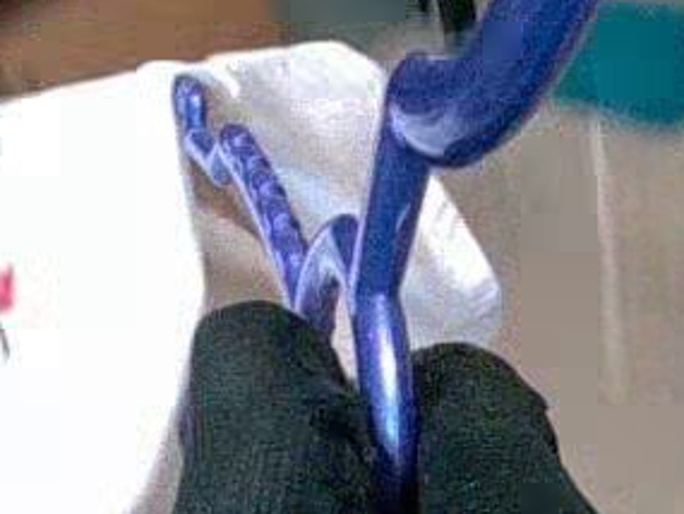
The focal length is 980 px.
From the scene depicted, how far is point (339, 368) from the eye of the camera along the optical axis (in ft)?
0.283

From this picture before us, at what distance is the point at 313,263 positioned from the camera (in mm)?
117

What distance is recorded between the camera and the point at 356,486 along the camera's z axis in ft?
0.226

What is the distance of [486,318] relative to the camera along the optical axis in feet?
0.574

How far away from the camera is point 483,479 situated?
7.0 cm

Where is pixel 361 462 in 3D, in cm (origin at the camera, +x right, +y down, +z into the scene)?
(0.1, 1.5, 7.2)

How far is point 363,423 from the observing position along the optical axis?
78 millimetres

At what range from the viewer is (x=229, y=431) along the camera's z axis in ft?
0.237

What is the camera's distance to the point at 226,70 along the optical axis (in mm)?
173

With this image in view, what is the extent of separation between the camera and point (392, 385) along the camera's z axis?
8.2cm
